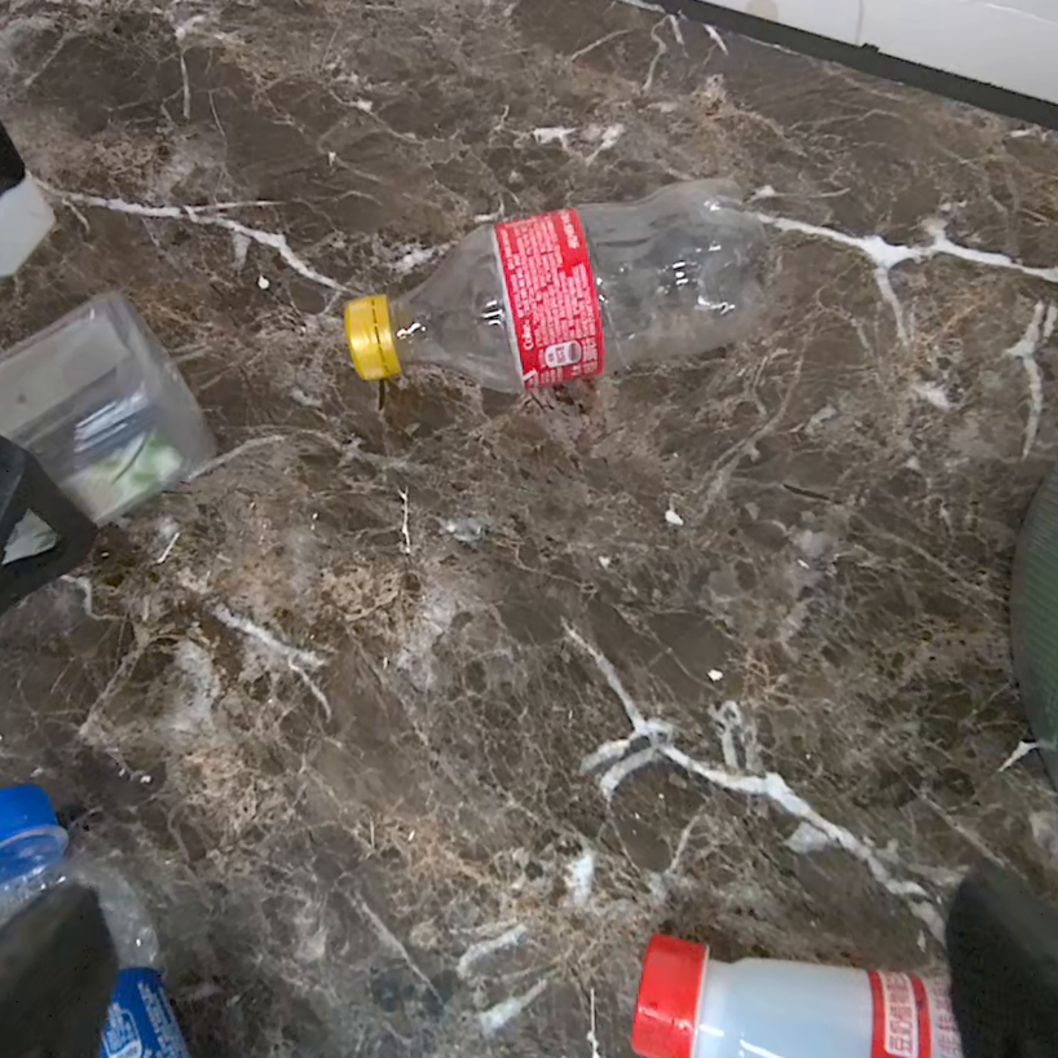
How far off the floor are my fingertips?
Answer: about 20.8 centimeters
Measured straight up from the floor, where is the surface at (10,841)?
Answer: about 3.2 centimeters
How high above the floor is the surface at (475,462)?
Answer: about 0.0 centimeters
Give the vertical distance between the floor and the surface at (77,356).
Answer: about 5.4 centimeters
